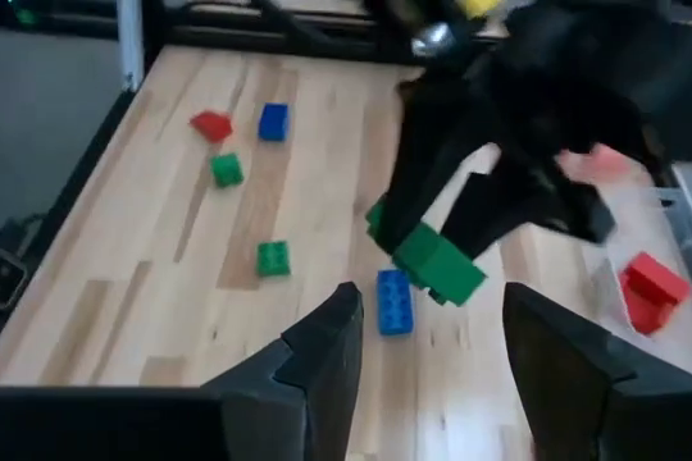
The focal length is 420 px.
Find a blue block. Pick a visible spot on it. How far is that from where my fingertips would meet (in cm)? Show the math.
Where the fingertips would meet: at (431, 305), depth ≈ 10.9 cm
Blue block: at (394, 295), depth ≈ 42.0 cm
Forward = object depth - fingertip depth = 42.0 - 10.9 = 31.1 cm
Right of the fingertips ≈ -0.7 cm
Down from the fingertips ≈ 4.2 cm
Distance = sqrt(forward^2 + right^2 + down^2) = sqrt(31.1^2 + (-0.7)^2 + 4.2^2) = 31.4 cm
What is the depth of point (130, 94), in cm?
58.3
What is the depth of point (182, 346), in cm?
39.5
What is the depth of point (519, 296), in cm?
9.4
